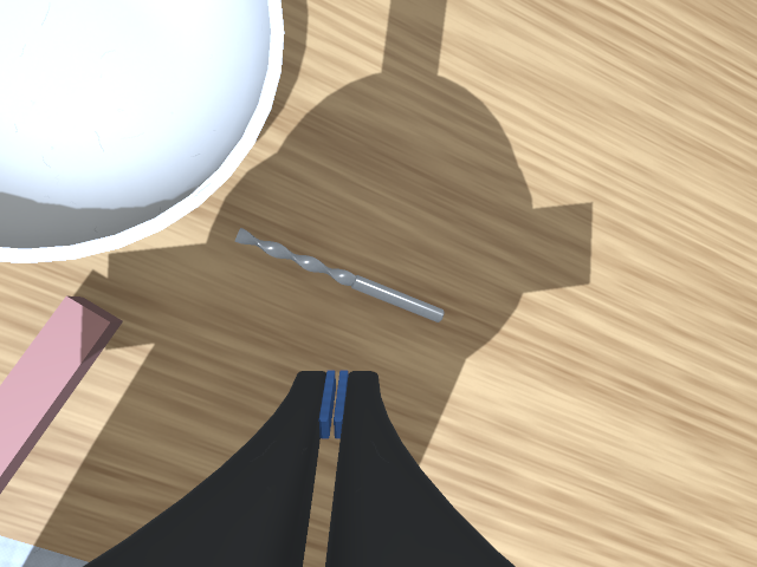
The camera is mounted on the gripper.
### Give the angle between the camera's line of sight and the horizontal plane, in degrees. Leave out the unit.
79

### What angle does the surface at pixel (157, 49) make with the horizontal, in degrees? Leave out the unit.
0

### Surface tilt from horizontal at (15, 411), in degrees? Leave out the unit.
0

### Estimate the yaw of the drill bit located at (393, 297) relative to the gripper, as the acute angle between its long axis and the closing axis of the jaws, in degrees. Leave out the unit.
21

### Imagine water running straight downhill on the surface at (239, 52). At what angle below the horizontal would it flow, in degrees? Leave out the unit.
46

